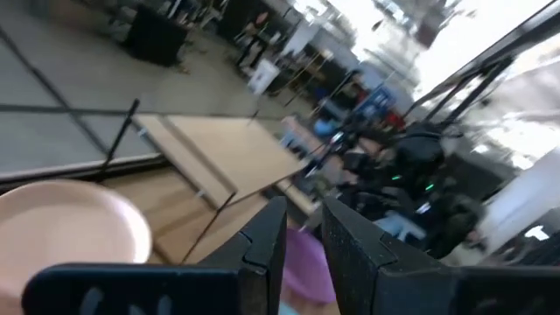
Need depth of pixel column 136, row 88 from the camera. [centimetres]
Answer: The camera is 289.0 centimetres from pixel column 136, row 88.
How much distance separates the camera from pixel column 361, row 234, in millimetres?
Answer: It's 73 millimetres away.
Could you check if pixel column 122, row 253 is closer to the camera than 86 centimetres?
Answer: yep
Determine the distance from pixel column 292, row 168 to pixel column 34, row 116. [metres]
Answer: About 1.912 metres, straight-line.
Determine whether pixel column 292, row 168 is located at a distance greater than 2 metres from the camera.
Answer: nope
